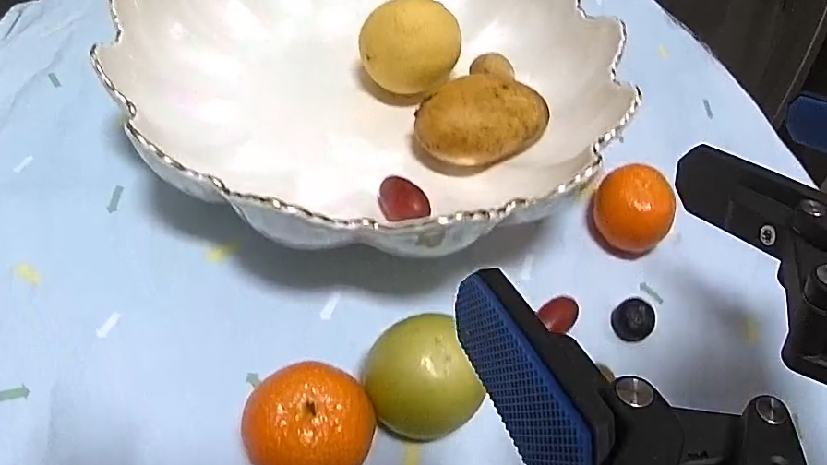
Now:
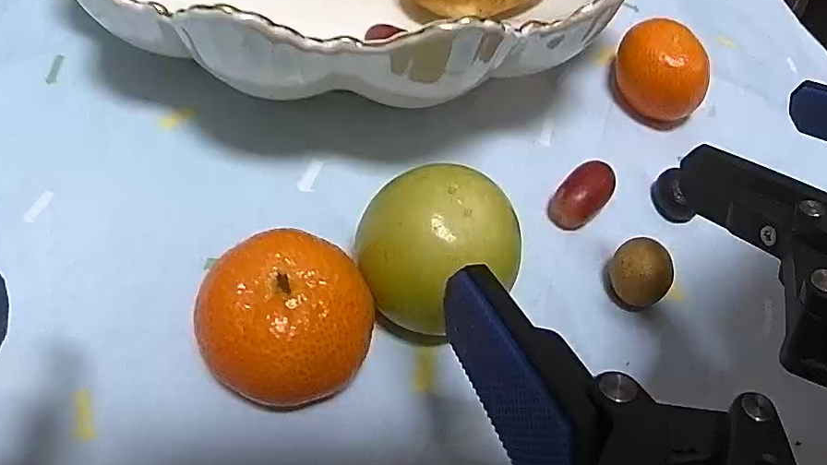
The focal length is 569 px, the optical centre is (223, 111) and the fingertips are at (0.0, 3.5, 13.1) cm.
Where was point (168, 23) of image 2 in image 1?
[222, 194]
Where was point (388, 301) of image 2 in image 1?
[386, 415]
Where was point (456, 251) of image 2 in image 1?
[437, 385]
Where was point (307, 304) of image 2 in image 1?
[327, 422]
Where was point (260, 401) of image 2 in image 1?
out of view
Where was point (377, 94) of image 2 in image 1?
[389, 250]
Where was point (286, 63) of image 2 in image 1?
[318, 234]
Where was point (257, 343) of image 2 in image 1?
[290, 448]
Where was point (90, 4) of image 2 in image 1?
[149, 159]
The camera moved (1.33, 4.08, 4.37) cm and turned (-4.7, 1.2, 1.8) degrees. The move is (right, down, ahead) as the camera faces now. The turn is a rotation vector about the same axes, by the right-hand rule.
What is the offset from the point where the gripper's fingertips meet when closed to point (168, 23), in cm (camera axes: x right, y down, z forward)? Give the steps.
In image 1: (222, 194)
Lens distortion: small
Without the rotation = (222, 194) rotated by (4.7, -1.2, -1.8) degrees = (212, 147)
Shift in y = 147 - 23 = 124 px
Pixels from centre = 147 - 111 = 36 px
Depth = (focal length · move down - pixels from centre · move ahead) / shift = (569 · 4.08 - 36 · 4.37) / 124 = (2321.52 - 157.32) / 124 = 2164.2 / 124 = 17.5 cm
Right of the camera = (x - centre x) · depth / focal length = (168 - 223) · 17.5 / 569 = -1.7 cm
Down from the camera = (y - centre y) · depth / focal length = (23 - 111) · 17.5 / 569 = -2.7 cm
Offset = (right, down, depth) - fingertips = (-1.7, -2.7, 17.5) - (0.0, 3.5, 13.1) = (-1.7, -6.2, 4.4) cm
If I closed now, would that point be between the fingertips? no
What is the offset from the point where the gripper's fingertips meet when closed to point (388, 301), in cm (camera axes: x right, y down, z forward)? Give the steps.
In image 1: (386, 415)
Lens distortion: too large to triangulate
Depth by eye ≈ 13.8 cm
Right of the camera ≈ 4.3 cm
Down from the camera ≈ 5.0 cm
Offset = (right, down, depth) - fingertips = (4.3, 5.0, 13.8) - (0.0, 3.5, 13.1) = (4.3, 1.5, 0.7) cm
If I closed now, would that point be between the fingertips? maybe
